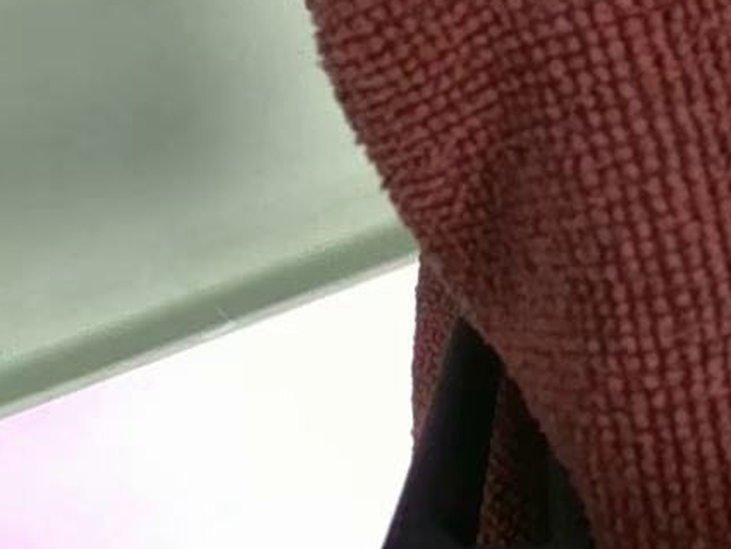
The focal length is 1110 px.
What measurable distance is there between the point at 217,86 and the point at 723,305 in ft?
0.665

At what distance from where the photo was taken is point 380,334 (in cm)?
28.2

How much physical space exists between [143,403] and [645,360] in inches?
8.60

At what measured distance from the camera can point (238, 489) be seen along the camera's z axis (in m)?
0.286

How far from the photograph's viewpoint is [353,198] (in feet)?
0.888

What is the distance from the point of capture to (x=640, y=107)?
69 mm

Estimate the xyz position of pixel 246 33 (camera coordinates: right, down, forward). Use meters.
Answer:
(-0.026, -0.055, 0.258)

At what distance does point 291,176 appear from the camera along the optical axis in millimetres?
267

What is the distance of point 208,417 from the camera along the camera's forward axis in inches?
11.04

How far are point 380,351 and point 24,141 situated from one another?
95 millimetres

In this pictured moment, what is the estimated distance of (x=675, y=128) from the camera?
6.9 cm

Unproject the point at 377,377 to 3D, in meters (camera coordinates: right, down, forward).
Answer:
(0.004, 0.026, 0.285)

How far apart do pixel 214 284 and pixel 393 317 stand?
0.044m

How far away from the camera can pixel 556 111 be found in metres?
0.070

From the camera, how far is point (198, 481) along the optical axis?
28.4 cm

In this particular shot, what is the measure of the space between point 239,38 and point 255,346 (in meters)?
0.073

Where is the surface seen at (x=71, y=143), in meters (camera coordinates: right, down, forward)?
(-0.063, -0.029, 0.259)
